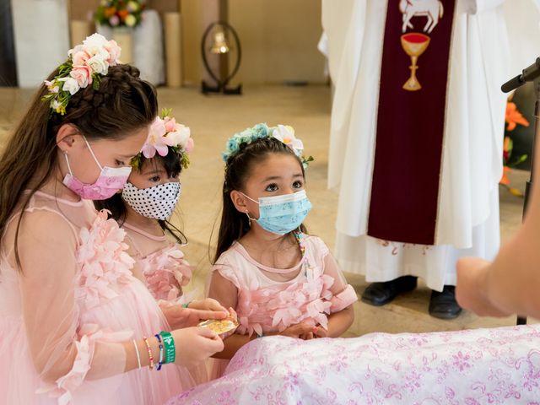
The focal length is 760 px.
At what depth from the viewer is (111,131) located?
5.65 feet

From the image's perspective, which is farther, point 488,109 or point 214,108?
point 214,108

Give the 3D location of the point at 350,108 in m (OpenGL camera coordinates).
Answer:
(0.35, 0.41, -3.33)

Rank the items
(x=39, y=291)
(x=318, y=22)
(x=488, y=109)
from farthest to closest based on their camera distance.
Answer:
(x=318, y=22) → (x=488, y=109) → (x=39, y=291)

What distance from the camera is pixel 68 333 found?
5.53 feet

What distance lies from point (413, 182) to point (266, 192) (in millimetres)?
1165

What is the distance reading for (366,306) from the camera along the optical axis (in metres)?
3.43

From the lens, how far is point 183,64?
1081cm

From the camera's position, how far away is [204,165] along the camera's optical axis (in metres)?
5.93

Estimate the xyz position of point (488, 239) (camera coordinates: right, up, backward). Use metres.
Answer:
(0.97, -0.16, -3.38)

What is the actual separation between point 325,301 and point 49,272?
105cm

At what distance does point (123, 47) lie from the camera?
9.77 meters

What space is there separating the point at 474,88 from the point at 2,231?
2.07 m

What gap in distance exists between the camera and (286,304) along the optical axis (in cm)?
231

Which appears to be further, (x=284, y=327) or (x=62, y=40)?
(x=62, y=40)

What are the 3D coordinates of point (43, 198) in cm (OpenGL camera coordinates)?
(-51, 1, -170)

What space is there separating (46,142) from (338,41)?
2.09m

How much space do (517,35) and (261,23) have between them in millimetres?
7883

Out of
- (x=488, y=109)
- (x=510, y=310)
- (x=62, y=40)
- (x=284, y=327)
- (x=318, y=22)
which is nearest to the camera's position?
(x=510, y=310)

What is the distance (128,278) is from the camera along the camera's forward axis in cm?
200

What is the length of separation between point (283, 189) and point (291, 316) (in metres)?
0.39

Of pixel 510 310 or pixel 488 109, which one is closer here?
pixel 510 310

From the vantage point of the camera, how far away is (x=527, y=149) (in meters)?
5.07
